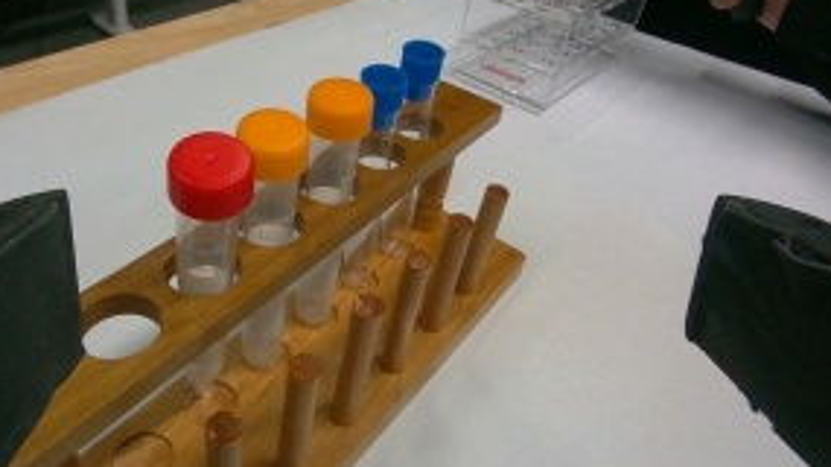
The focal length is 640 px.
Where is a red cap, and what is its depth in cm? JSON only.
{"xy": [208, 164], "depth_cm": 15.0}
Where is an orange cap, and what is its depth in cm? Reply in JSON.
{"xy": [275, 135], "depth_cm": 17.4}
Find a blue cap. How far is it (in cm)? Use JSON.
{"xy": [386, 80], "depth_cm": 21.8}
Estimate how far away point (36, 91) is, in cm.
46.6
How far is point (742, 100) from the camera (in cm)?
51.3
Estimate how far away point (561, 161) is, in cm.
41.5
